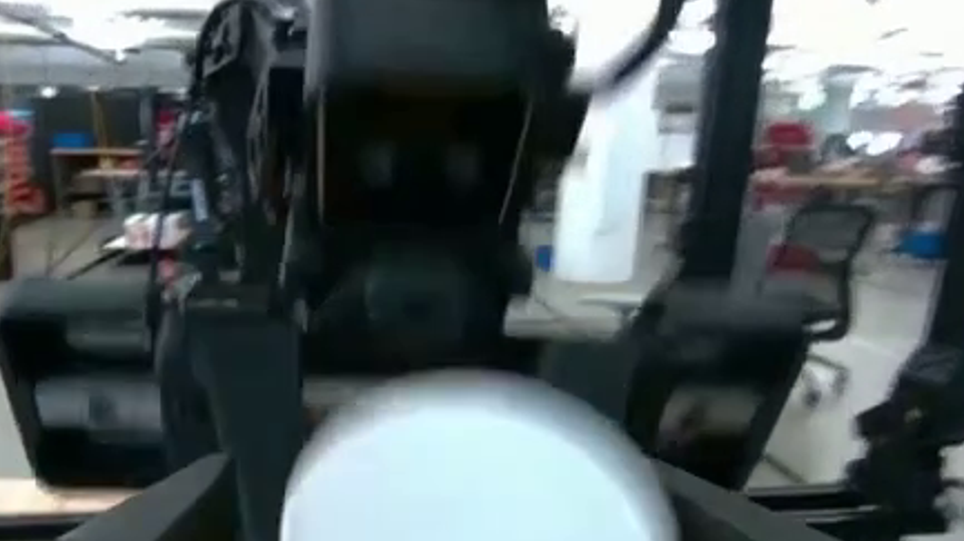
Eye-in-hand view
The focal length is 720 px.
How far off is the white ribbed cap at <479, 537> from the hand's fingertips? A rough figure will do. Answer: approximately 3 centimetres
